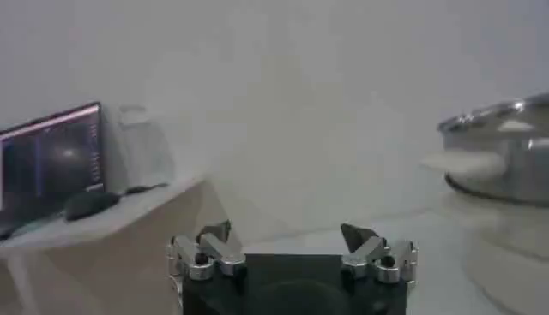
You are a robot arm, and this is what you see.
Prompt: Which is closer to the camera if you compare the spot at pixel (425, 119) and the spot at pixel (527, 268)?
Response: The spot at pixel (527, 268).

Prompt: Depth to the spot at pixel (364, 177), please. A rough figure will do.
Response: 67 centimetres.

Prompt: Is the spot at pixel (69, 273) less than 40 centimetres away from where the picture was taken?
Response: No.

Prompt: Find the depth of the spot at pixel (387, 189). A rough figure will do.
Response: 67 centimetres.

Prompt: Need to know the nearer one: the spot at pixel (484, 59) or the spot at pixel (32, 245).
Response: The spot at pixel (32, 245).

